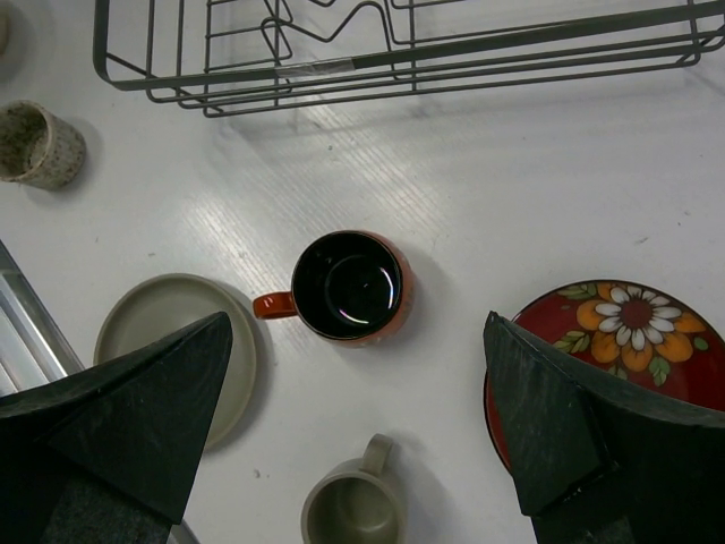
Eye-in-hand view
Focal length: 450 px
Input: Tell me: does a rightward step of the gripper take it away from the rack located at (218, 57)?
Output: Yes.
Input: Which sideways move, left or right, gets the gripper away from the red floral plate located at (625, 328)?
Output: Left.
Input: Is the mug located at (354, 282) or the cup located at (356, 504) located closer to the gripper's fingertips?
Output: The mug.
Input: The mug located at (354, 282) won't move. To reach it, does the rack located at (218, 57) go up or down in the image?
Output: Down.
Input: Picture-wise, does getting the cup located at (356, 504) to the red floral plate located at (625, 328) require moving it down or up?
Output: Up.
